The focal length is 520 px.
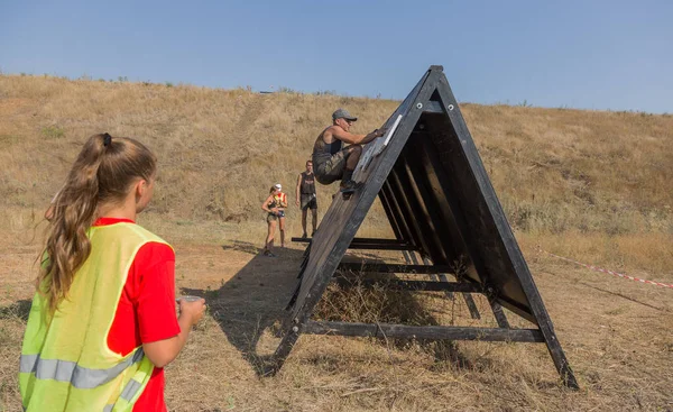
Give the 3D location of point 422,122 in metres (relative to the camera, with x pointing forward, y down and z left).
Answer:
(4.68, -0.75, -0.77)

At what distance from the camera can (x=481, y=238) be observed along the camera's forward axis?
4.62 meters

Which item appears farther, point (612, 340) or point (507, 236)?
point (612, 340)

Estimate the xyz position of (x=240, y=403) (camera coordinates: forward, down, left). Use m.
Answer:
(3.83, 1.46, 0.71)

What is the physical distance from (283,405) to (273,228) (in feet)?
25.0

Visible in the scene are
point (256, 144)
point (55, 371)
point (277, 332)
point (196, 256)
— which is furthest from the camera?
point (256, 144)

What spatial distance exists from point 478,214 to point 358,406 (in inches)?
71.2

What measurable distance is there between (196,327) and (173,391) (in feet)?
5.10

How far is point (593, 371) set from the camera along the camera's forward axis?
186 inches

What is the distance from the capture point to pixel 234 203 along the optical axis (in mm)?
20734

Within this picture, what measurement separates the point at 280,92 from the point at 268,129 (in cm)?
808

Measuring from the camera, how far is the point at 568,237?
13.9m

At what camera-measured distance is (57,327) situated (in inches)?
65.2

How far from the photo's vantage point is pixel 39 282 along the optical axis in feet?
5.56

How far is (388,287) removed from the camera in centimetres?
556

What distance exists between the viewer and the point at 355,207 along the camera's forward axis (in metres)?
3.93

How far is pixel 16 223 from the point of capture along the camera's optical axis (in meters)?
13.8

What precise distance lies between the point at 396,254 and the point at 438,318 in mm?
6409

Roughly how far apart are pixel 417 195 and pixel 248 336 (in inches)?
108

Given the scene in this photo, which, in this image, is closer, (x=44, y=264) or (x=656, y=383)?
(x=44, y=264)

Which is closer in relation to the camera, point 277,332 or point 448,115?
point 448,115

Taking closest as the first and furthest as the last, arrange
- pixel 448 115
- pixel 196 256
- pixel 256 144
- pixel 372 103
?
pixel 448 115 → pixel 196 256 → pixel 256 144 → pixel 372 103

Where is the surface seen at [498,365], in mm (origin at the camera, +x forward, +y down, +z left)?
(4605, 1416, -1441)
